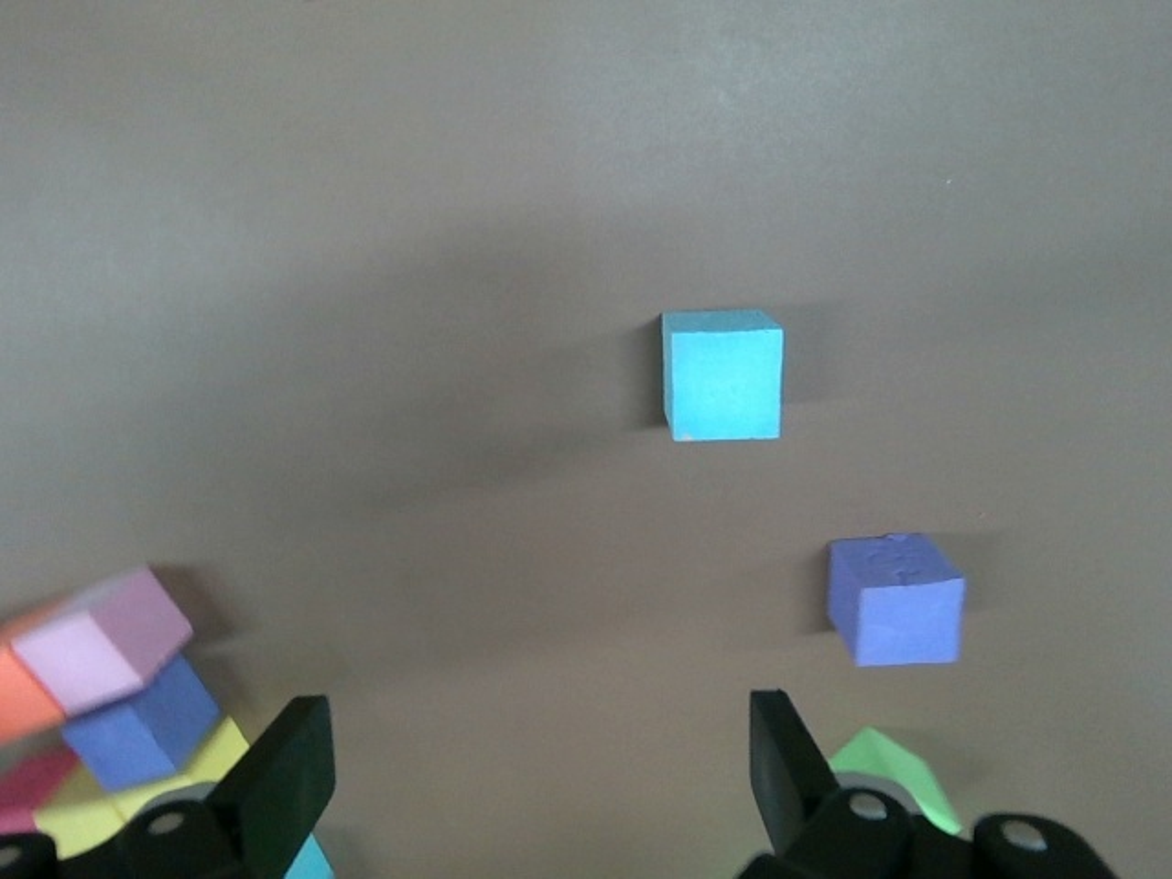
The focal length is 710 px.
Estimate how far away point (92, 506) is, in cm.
47.8
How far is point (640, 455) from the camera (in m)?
0.452
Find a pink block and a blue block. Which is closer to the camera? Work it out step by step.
Pink block: pixel (107, 641), depth ≈ 44.2 cm
Blue block: pixel (722, 356), depth ≈ 36.9 cm
Depths: 36.9 < 44.2
Closer: blue block
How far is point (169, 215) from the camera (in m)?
0.406
